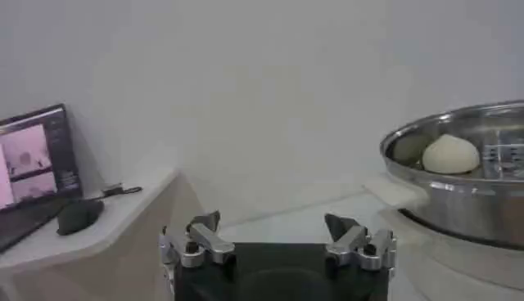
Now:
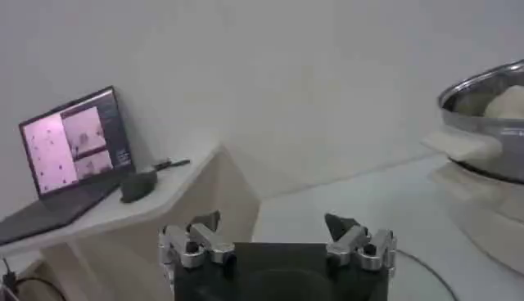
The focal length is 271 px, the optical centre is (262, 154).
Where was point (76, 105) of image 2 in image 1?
[19, 122]
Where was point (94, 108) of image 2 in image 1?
[40, 126]
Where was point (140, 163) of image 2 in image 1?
[88, 187]
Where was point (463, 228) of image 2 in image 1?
[403, 266]
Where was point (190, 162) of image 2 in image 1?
[142, 189]
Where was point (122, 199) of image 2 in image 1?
[58, 232]
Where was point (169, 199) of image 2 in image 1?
[112, 233]
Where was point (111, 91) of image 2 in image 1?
[61, 109]
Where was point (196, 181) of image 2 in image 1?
[150, 206]
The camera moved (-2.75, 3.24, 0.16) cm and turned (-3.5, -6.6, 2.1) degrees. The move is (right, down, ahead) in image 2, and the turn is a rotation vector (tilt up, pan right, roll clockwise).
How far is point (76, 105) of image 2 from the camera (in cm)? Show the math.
Same point in image 1: (19, 122)
Lens distortion: small
With the camera's turn undone = (19, 122) rotated by (3.5, 6.6, -2.1) degrees = (68, 116)
Shift in y = 116 − 105 = 11 px
Pixels from centre = 116 − 154 = -38 px
Depth = (focal length × move down − pixels from centre × move ahead) ÷ shift = (271 × 3.24 − (-38) × 0.16) ÷ 11 = (878.04 − (-6.08)) ÷ 11 = 884.12 ÷ 11 = 80.4 cm
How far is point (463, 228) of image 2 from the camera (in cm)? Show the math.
Same point in image 1: (403, 266)
Lens distortion: small
With the camera's turn undone = (403, 266) rotated by (3.5, 6.6, -2.1) degrees = (445, 248)
Shift in y = 248 − 228 = 20 px
Pixels from centre = 248 − 154 = 94 px
Depth = (focal length × move down − pixels from centre × move ahead) ÷ shift = (271 × 3.24 − 94 × 0.16) ÷ 20 = (878.04 − 15.04) ÷ 20 = 863 ÷ 20 = 43.1 cm
